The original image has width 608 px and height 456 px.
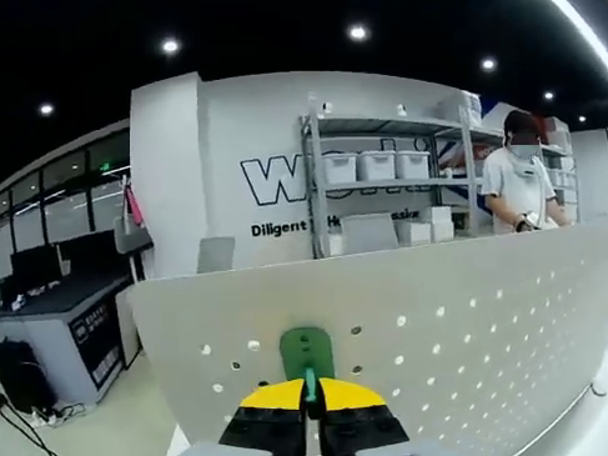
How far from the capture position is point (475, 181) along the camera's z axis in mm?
2088

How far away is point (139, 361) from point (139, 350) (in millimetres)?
178

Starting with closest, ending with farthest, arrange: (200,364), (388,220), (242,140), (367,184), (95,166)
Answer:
(200,364), (367,184), (388,220), (242,140), (95,166)

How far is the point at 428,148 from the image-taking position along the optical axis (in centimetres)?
267.7

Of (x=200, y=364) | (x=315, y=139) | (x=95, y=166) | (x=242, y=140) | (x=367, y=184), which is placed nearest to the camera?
(x=200, y=364)

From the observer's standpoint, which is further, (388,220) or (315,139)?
(388,220)

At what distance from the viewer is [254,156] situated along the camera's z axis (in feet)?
8.075

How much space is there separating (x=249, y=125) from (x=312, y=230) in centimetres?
122.3

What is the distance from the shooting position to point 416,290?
0.409 ft

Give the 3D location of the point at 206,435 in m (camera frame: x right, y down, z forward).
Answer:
(-0.063, 0.129, 0.120)

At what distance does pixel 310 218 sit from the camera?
2582 mm

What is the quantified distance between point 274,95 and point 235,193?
1074 mm

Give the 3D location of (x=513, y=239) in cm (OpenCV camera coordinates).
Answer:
(13.5, 0.3, 13.1)

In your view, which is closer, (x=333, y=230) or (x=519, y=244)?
(x=519, y=244)

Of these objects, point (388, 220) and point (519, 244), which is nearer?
point (519, 244)

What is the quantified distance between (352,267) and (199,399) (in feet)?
0.369

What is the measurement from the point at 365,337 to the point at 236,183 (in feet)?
8.126

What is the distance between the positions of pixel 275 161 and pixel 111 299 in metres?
1.919

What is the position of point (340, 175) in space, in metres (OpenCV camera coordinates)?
(0.277, -0.407, 2.000)

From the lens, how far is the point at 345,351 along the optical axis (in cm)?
12.3

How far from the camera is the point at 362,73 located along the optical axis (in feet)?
8.383

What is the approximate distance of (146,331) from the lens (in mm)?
110

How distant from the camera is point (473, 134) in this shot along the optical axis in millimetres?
2296
